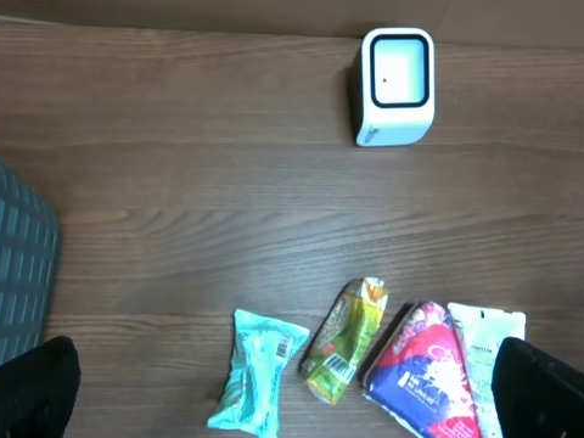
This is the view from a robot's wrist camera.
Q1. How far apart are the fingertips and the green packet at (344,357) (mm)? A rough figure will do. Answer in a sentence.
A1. That's about 337 millimeters.

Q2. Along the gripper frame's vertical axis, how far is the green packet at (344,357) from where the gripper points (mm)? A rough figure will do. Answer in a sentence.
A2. For the arm to point straight at the green packet at (344,357), its up/down shift in the gripper frame is 234 millimeters down.

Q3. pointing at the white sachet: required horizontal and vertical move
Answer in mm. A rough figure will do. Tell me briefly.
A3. 228 millimeters right and 270 millimeters down in the tool frame.

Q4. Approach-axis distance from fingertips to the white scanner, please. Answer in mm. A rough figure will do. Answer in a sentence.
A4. The white scanner is 419 millimeters ahead.

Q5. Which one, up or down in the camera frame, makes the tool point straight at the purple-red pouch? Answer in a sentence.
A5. It has to go down to point at the purple-red pouch.

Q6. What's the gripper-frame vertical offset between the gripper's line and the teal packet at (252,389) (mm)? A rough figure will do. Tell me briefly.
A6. Just 269 millimeters down.

